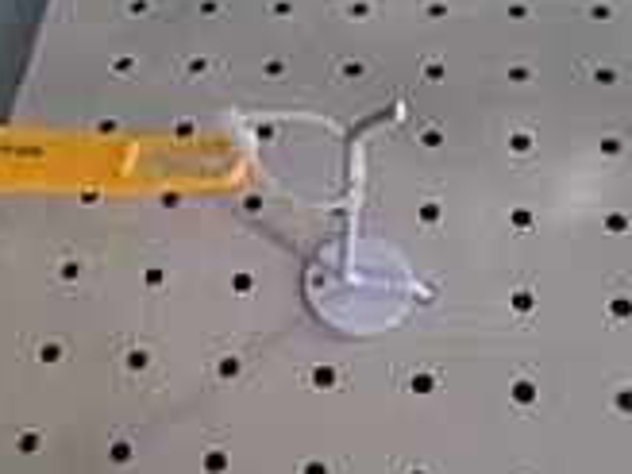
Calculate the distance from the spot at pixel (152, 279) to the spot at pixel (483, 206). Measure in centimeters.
11.0 cm
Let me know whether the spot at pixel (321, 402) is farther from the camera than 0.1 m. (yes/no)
Yes
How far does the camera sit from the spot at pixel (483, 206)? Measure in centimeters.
27.5 cm
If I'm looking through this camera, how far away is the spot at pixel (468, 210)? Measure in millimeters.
275 mm
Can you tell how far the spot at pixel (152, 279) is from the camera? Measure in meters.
0.270 m
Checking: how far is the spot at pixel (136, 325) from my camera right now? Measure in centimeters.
26.1 cm
